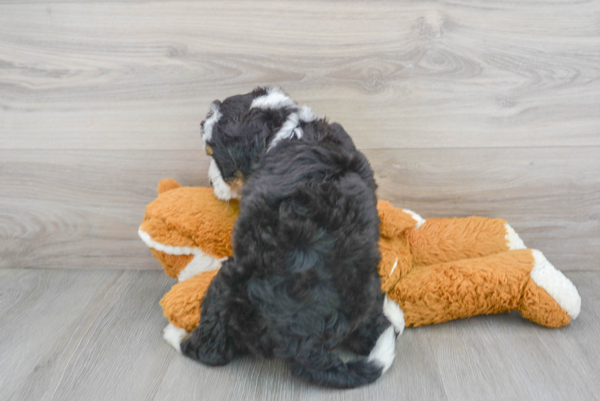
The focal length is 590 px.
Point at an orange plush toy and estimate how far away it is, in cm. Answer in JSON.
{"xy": [405, 264], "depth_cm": 63.8}
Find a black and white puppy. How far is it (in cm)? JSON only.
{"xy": [296, 245], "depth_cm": 51.6}
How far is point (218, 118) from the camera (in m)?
0.563
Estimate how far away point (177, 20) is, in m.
0.663
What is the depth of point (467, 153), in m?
0.689
